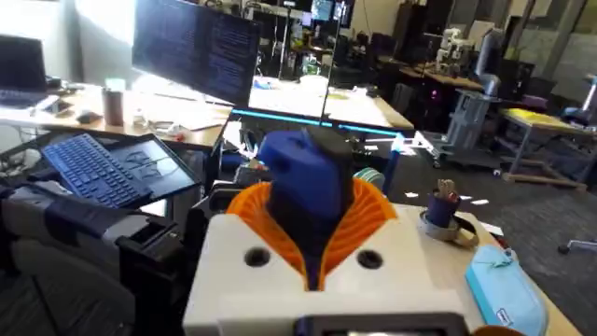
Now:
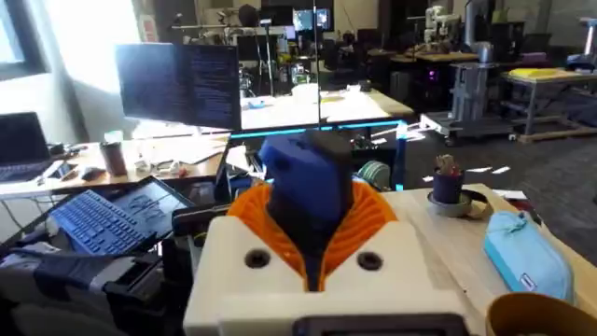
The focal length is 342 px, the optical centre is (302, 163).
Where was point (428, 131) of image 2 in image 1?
[420, 148]
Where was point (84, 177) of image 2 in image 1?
[79, 119]
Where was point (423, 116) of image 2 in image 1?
[418, 133]
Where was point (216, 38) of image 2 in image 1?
[235, 8]
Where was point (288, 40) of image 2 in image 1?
[303, 27]
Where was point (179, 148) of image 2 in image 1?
[180, 111]
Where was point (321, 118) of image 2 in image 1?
[324, 113]
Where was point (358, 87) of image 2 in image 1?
[365, 91]
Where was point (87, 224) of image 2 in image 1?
[81, 168]
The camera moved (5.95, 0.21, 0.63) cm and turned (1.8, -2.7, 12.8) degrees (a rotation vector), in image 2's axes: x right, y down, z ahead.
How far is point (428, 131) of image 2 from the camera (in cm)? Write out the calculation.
Match in image 1: (420, 148)
Lens distortion: small
Without the rotation = (420, 148) rotated by (-1.8, 2.7, -12.8) degrees = (433, 131)
Disparity in x = 433 - 428 = 5 px, too small to triangulate
Depth by eye ≈ 486.0 cm
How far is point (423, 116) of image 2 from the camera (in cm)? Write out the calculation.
Match in image 1: (418, 133)
Lens distortion: small
Without the rotation = (418, 133) rotated by (-1.8, 2.7, -12.8) degrees = (427, 116)
Disparity in x = 427 - 423 = 4 px, too small to triangulate
Depth by eye ≈ 506.3 cm
